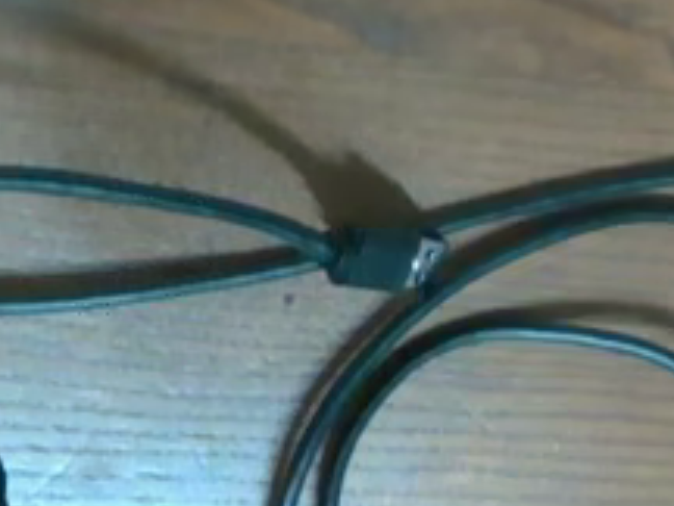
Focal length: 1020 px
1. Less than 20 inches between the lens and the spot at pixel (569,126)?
yes
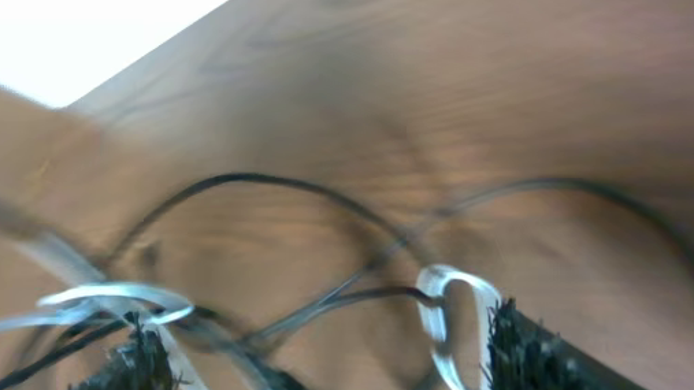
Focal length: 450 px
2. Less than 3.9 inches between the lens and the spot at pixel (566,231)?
no
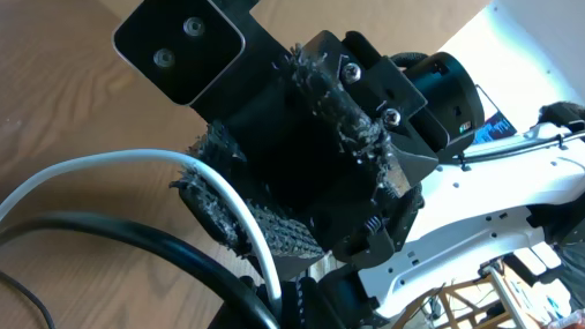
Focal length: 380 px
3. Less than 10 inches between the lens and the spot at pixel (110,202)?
no
